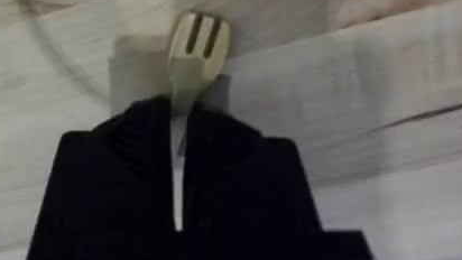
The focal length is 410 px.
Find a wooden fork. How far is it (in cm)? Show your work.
Pixel: (196, 48)
Edges: (167, 59), (221, 69)
Apparent span = sqrt((221 - 167)**2 + (69 - 59)**2) = 55 px
True span ~ 2.7 cm
Depth = focal length * true span / apparent span = 410 * 2.7 / 55 = 20.1 cm
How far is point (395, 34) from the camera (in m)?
0.189
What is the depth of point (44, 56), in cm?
19.7
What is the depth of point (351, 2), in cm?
18.3
